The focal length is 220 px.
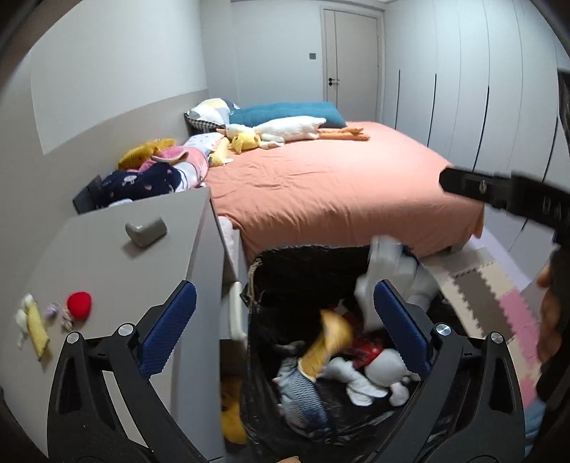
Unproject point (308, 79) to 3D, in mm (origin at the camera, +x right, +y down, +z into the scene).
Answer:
(291, -1958, 2448)

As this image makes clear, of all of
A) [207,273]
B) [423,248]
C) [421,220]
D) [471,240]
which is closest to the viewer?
[207,273]

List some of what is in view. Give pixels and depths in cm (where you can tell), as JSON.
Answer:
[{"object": "orange bed", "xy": [338, 178], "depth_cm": 105.6}, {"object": "grey block", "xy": [146, 232], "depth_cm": 29.6}, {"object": "yellow printed cloth", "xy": [330, 342], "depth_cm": 38.0}, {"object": "red plush", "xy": [79, 303]}, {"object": "black bin", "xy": [314, 248], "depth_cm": 37.9}, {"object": "yellow toy", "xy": [36, 328]}]

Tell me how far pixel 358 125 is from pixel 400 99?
116.3 cm

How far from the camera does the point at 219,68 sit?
85.28 inches

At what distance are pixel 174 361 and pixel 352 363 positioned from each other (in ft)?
1.11

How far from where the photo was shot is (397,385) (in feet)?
1.00

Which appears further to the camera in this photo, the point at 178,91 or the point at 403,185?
the point at 178,91

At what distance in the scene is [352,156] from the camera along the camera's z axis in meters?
1.25

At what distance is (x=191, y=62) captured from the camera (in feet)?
5.29

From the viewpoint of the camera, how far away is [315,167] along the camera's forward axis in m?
1.15

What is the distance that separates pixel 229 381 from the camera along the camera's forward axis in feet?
2.08

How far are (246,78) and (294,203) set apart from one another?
7.714 ft

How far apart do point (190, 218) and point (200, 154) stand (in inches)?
30.02

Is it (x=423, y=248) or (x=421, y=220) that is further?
(x=423, y=248)

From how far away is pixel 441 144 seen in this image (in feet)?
5.85

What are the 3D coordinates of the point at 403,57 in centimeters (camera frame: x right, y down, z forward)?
(150.0, -217.2, 188.5)

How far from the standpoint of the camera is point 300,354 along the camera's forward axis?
40.0cm
